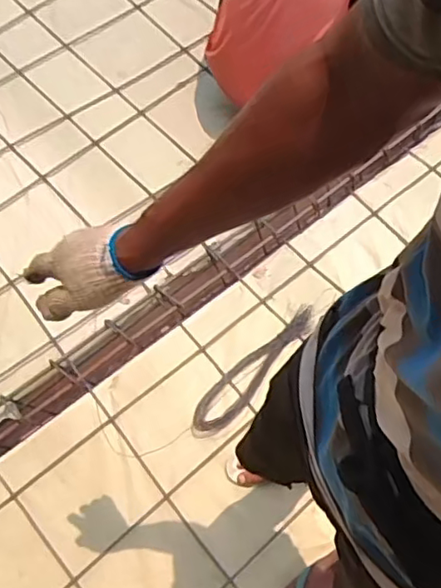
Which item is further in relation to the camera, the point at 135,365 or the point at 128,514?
the point at 135,365

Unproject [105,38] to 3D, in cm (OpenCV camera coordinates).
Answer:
(-34.0, -75.1, 194.2)

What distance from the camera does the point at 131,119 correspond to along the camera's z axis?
189.4cm

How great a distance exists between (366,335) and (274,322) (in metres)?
1.071

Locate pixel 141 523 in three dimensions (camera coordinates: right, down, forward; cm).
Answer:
(-18.1, 52.3, 132.5)

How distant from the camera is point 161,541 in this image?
131.1 centimetres

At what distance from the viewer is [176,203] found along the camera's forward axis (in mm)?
542

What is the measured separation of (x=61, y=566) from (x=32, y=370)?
0.462 meters

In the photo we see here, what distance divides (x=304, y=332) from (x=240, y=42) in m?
0.776

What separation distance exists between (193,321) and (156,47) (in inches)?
36.57

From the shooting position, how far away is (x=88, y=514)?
1329 mm

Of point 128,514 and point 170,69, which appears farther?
point 170,69

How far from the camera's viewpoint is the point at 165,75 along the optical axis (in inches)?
77.43

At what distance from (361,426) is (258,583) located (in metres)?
0.980

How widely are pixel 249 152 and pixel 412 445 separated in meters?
0.258

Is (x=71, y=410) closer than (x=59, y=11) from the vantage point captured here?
Yes

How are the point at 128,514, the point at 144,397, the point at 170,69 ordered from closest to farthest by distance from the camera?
1. the point at 128,514
2. the point at 144,397
3. the point at 170,69

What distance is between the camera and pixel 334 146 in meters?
0.473

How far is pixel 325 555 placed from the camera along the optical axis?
129.6cm

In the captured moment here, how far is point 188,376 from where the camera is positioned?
149.9 centimetres

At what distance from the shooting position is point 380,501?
16.38 inches

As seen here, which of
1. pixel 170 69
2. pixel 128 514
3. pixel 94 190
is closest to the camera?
pixel 128 514

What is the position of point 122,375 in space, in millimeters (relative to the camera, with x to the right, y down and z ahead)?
(-241, 205, 1492)
